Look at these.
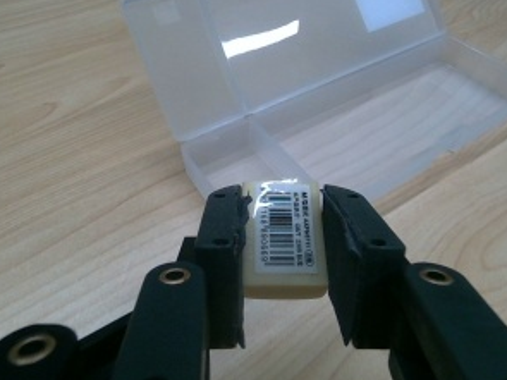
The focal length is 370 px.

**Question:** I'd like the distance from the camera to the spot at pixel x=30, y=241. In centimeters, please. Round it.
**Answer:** 17 cm

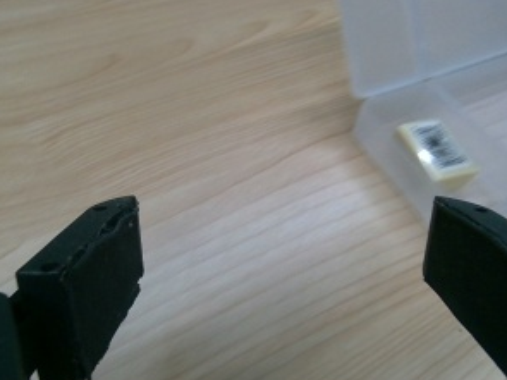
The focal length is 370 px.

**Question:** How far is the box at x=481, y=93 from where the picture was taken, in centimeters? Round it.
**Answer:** 21 cm

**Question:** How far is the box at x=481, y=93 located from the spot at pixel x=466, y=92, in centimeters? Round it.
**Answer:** 1 cm

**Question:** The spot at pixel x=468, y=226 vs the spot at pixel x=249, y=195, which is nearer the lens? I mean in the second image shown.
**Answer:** the spot at pixel x=468, y=226

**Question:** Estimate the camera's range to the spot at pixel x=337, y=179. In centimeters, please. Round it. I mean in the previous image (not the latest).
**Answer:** 20 cm

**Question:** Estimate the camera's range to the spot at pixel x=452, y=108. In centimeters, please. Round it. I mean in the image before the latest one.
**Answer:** 24 cm

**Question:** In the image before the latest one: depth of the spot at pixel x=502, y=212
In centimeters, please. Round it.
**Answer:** 19 cm

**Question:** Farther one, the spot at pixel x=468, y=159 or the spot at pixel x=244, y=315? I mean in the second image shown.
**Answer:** the spot at pixel x=468, y=159

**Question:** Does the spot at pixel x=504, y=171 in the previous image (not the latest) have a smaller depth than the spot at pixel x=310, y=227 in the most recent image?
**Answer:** no

